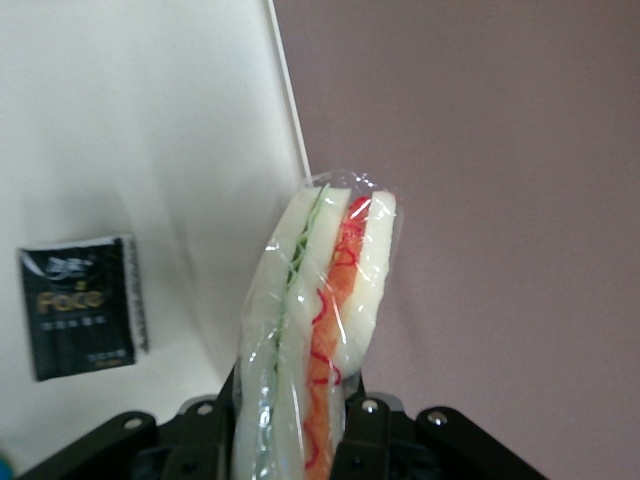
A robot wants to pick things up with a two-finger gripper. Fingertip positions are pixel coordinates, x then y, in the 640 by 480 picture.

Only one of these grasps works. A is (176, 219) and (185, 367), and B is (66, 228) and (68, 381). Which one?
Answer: B

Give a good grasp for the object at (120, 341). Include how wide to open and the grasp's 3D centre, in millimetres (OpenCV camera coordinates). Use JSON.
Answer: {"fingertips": [[10, 281], [170, 305]], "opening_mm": 90, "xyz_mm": [-137, 31, 226]}

